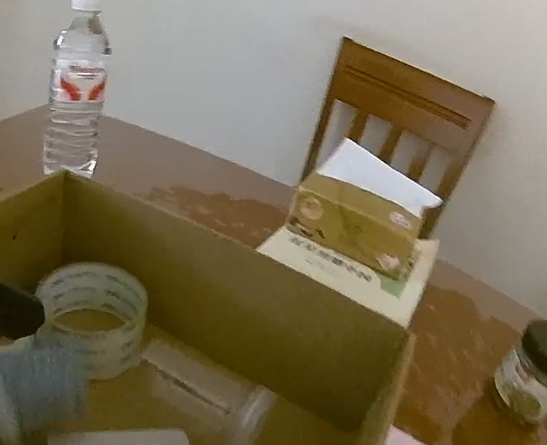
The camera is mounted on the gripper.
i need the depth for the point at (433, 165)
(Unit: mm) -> 1233 mm
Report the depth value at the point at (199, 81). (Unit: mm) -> 1442 mm
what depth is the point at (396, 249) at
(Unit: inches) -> 20.6 in
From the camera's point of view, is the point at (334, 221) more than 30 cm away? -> Yes
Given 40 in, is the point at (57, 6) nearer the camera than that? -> No
